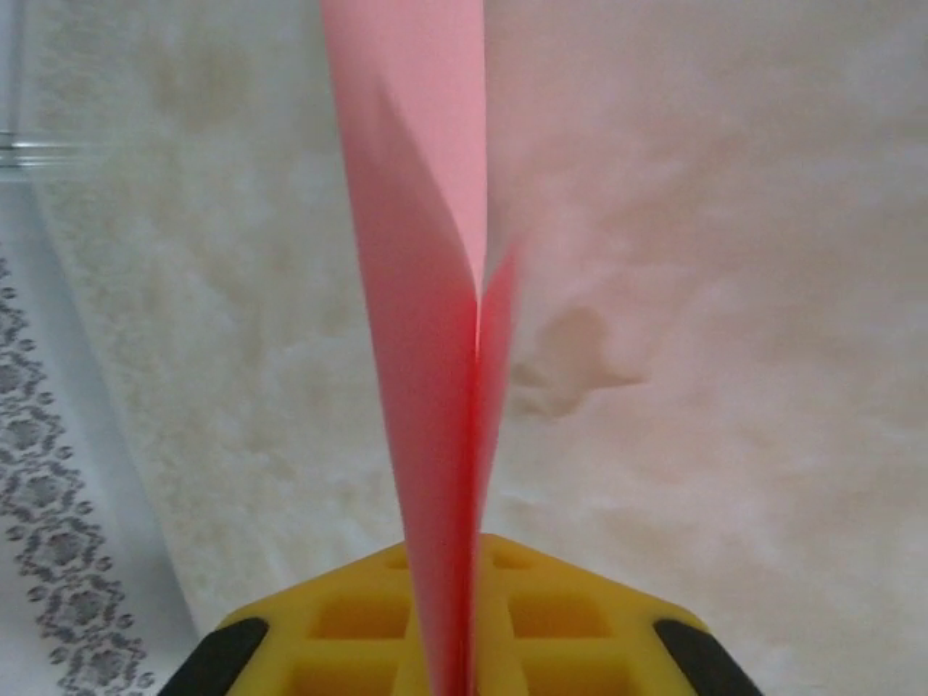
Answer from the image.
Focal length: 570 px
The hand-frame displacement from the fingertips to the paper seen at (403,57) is 0.02 meters left, 0.08 meters up and 0.12 meters forward.
